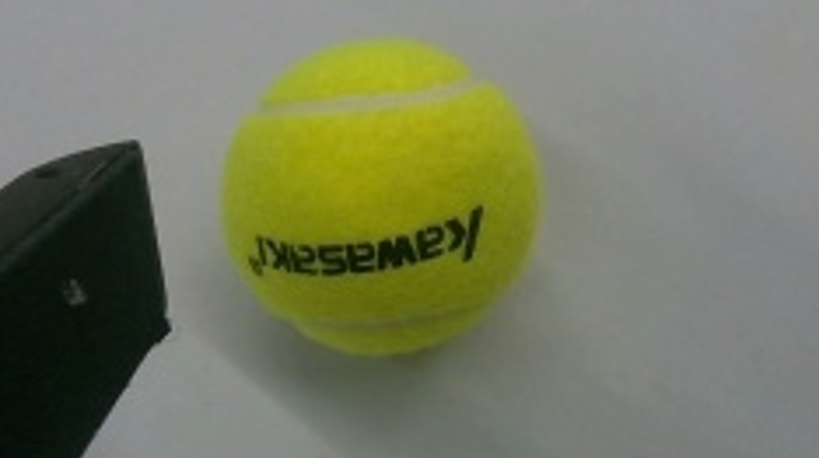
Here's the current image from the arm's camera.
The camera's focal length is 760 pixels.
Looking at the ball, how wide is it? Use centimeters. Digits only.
5.9
